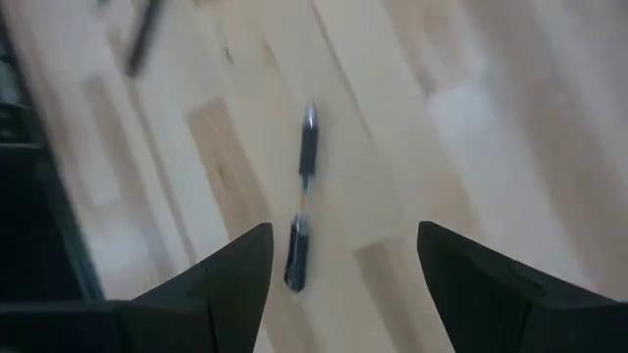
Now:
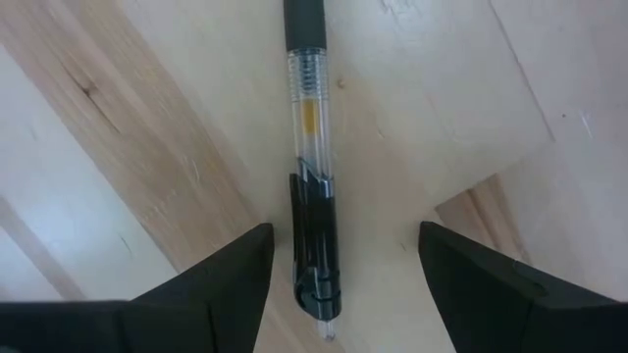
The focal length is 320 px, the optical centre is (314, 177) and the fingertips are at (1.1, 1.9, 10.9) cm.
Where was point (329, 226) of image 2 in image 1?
[303, 248]
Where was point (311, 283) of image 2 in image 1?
[291, 272]
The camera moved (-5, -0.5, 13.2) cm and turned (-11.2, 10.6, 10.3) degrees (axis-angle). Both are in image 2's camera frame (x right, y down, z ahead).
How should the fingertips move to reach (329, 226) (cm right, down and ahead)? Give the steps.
In image 1: (303, 248)
Lens distortion: small
With the camera's turn undone = (303, 248) rotated by (11.2, -10.6, -10.3) degrees = (251, 191)
Parallax in x = 251 - 329 = -78 px
Pixels from centre = 251 - 314 = -63 px
Depth = (focal length * move right - pixels from centre * move ahead) / parallax = (320 * (-5) - (-63) * 13.2) / (-78) = (-1600 - (-831.6)) / (-78) = -768.4 / (-78) = 9.9 cm
Right of the camera = (x - centre x) * depth / focal length = (329 - 314) * 9.9 / 320 = 0.5 cm
Down from the camera = (y - centre y) * depth / focal length = (226 - 177) * 9.9 / 320 = 1.5 cm
Offset = (right, down, depth) - fingertips = (0.5, 1.5, 9.9) - (1.1, 1.9, 10.9) = (-0.6, -0.4, -1.0) cm
Between the fingers? yes
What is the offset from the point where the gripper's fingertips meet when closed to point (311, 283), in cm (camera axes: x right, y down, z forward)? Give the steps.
In image 1: (291, 272)
Lens distortion: small
With the camera's turn undone = (291, 272) rotated by (11.2, -10.6, -10.3) degrees = (244, 216)
Parallax in x = 244 - 311 = -67 px
Pixels from centre = 244 - 314 = -70 px
Depth = (focal length * move right - pixels from centre * move ahead) / parallax = (320 * (-5) - (-70) * 13.2) / (-67) = (-1600 - (-924)) / (-67) = -676 / (-67) = 10.1 cm
Right of the camera = (x - centre x) * depth / focal length = (311 - 314) * 10.1 / 320 = -0.1 cm
Down from the camera = (y - centre y) * depth / focal length = (283 - 177) * 10.1 / 320 = 3.3 cm
Offset = (right, down, depth) - fingertips = (-0.1, 3.3, 10.1) - (1.1, 1.9, 10.9) = (-1.2, 1.4, -0.8) cm
Between the fingers? maybe
